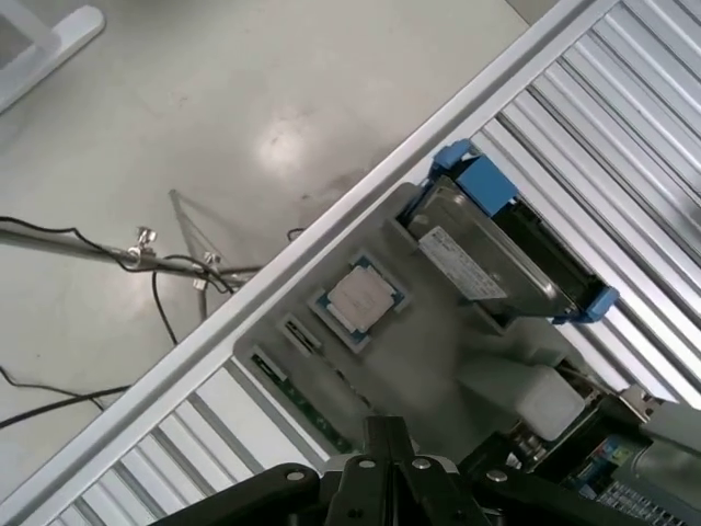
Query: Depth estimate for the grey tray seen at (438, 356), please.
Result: 1.2 ft
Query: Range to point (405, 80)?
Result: 4.3 ft
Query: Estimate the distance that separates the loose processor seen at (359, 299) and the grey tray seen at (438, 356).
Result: 0.3 ft
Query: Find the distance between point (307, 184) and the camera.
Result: 4.1 ft
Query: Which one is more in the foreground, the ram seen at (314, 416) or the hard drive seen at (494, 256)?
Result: the hard drive
